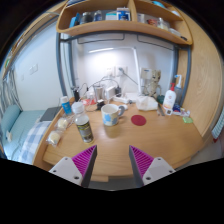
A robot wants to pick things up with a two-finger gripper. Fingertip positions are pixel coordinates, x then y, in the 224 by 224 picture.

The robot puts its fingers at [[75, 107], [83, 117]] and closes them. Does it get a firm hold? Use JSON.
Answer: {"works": true}

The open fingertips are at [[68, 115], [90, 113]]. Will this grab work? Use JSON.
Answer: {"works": true}

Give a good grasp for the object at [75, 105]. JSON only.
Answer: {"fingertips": [[71, 117], [87, 109]]}

